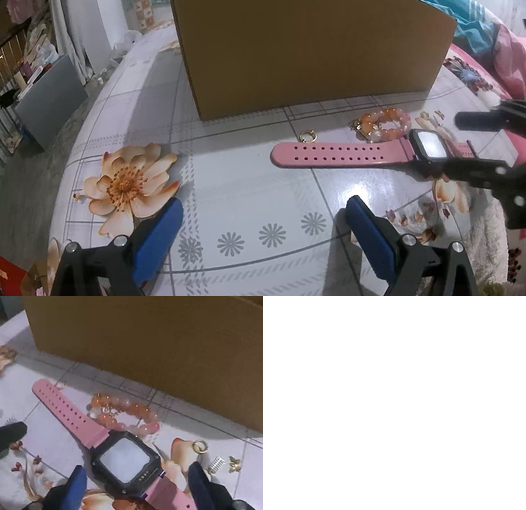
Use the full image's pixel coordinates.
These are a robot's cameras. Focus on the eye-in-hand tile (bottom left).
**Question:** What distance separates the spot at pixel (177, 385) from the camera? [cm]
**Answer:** Its depth is about 18.6 centimetres.

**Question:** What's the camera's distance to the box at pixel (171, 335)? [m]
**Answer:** It's 0.154 metres away.

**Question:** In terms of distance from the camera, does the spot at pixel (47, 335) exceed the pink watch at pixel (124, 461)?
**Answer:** yes

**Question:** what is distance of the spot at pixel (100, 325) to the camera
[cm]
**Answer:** Estimated at 17.6 centimetres.

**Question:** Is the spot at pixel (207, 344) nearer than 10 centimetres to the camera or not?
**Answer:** no

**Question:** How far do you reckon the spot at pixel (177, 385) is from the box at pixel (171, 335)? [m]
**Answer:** About 0.052 metres, straight-line.

